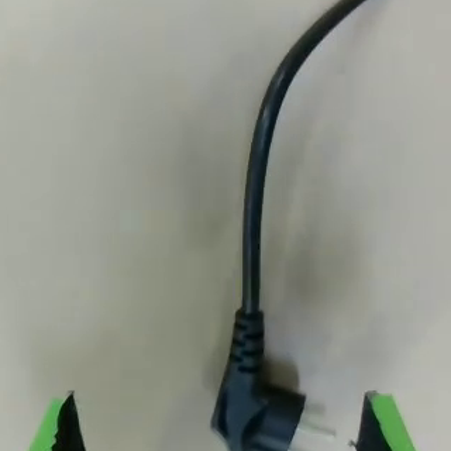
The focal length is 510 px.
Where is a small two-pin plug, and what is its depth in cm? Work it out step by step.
Location: (258, 416)
Opposite edges: (214, 430), (283, 389)
Apparent size = sqrt((283 - 214)**2 + (430 - 389)**2) = 80 px
Physical size ~ 3.3 cm
Distance = focal length * physical size / apparent size = 510 * 3.3 / 80 = 21.0 cm
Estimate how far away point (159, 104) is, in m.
0.193
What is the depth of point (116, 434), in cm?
22.3
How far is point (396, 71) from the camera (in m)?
0.189
